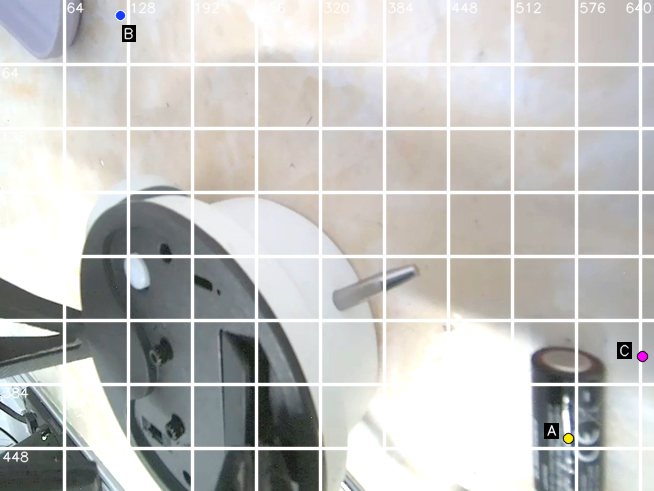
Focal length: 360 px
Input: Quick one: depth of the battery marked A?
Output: Somewhere near 10.1 centimeters.
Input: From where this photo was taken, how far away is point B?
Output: I'd estimate 15.7 centimeters.
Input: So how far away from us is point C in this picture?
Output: Approximately 10.0 centimeters.
